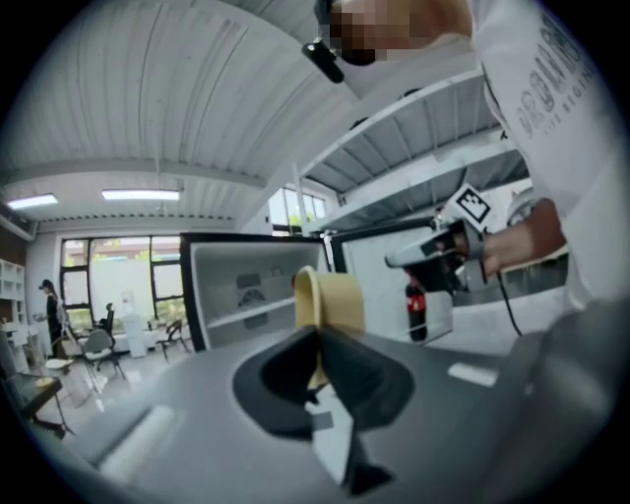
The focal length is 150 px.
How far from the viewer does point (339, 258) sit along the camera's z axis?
1.519 ft

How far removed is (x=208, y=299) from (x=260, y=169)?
2432 mm

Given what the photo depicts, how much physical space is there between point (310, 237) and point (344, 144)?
701mm

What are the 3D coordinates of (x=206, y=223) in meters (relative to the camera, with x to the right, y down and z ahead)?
(-2.711, -0.681, 3.105)

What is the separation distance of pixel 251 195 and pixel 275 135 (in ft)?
4.887

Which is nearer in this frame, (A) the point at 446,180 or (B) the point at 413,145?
(A) the point at 446,180

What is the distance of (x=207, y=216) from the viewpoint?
3.092 metres

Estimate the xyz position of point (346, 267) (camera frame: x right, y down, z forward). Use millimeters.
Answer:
(93, 49, 457)

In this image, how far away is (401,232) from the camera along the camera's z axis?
47.1cm

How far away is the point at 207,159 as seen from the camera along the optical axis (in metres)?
1.609

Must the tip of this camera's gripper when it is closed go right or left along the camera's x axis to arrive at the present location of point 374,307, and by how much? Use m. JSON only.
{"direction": "right", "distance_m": 0.178}

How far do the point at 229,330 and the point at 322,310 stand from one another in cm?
44.8

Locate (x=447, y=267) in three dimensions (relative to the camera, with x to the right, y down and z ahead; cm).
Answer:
(20.4, 2.4, 18.9)

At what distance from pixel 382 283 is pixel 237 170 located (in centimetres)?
259.5

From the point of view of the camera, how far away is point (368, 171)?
43.86 inches

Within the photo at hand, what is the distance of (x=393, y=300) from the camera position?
446 mm

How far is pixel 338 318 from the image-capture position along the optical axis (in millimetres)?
118

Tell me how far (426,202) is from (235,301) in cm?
122.0

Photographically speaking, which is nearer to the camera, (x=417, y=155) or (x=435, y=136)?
(x=435, y=136)

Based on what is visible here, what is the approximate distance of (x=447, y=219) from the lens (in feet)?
0.597

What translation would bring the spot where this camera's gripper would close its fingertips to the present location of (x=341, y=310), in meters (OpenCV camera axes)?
(0.012, -0.003, 0.011)

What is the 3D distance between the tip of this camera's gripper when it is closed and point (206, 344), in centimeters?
25.8

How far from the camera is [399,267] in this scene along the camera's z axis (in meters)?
0.212

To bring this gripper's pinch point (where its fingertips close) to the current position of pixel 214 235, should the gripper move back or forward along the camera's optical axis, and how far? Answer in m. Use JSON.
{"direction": "forward", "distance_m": 0.155}

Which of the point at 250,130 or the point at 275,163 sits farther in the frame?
the point at 275,163

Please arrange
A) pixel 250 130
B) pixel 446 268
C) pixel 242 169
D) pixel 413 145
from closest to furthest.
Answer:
pixel 446 268 → pixel 413 145 → pixel 250 130 → pixel 242 169

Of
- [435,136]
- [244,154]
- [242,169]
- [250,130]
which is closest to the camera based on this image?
[435,136]
